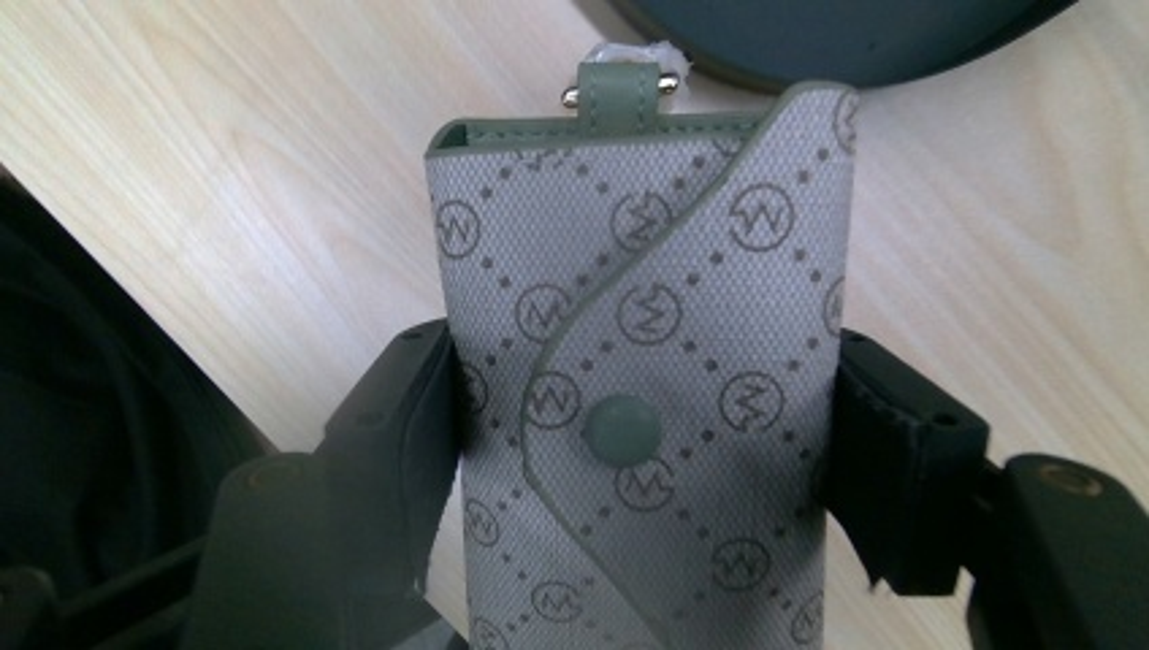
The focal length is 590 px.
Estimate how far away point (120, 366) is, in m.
0.257
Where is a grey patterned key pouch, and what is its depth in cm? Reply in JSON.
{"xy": [640, 226], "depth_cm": 7.6}
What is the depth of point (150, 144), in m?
0.186
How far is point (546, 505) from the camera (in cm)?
8.4
